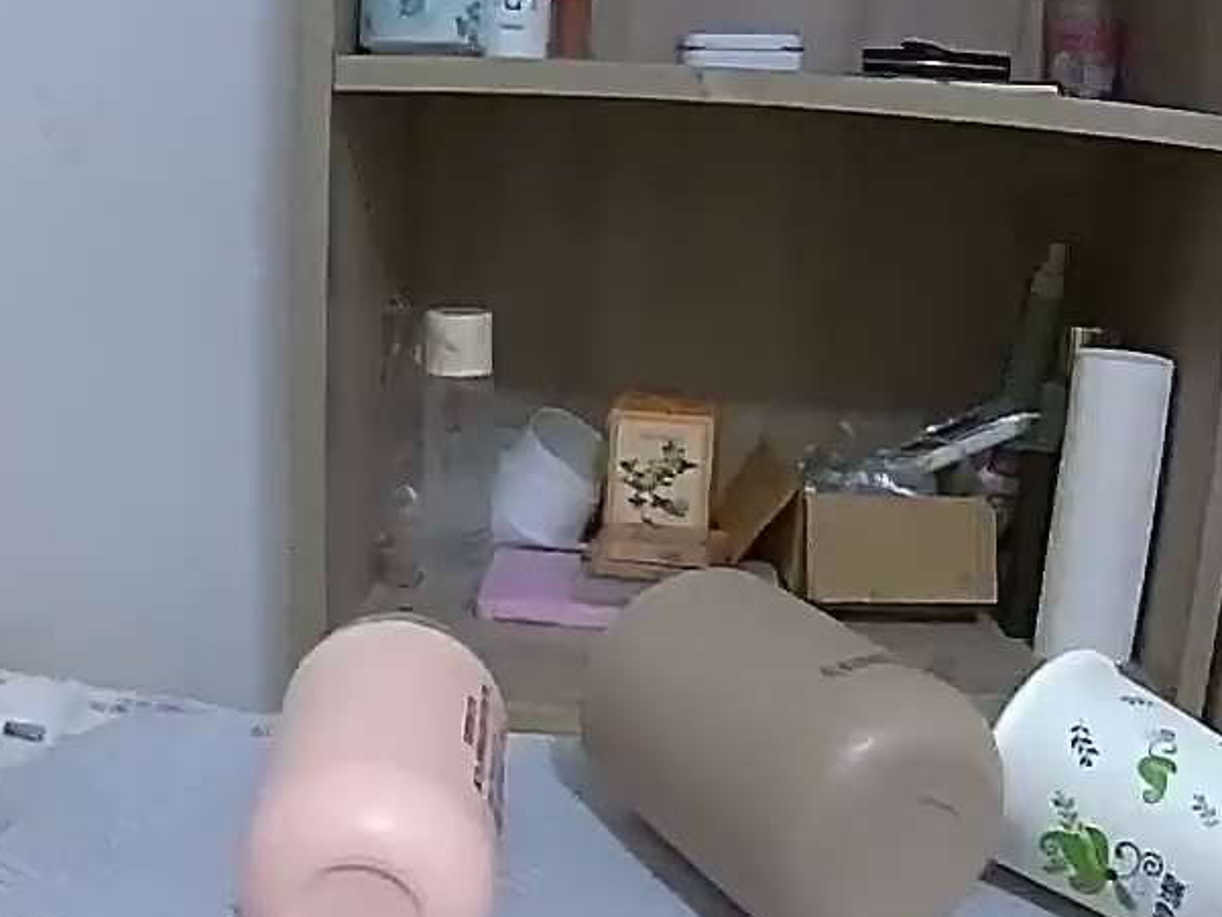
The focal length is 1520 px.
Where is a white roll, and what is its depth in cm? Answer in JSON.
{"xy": [1125, 395], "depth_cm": 78.0}
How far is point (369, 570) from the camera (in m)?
0.882
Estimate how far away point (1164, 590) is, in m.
0.799
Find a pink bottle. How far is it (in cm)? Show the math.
Pixel: (367, 873)
Endpoints: (259, 796), (498, 820)
Size in the image = √((498 − 259)² + (820 − 796)²) = 240 px
Actual size ≈ 5.4 cm
Depth = focal length × actual size ÷ size in the image = 1520 × 5.4 ÷ 240 = 34.2 cm
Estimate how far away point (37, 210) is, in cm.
107.5
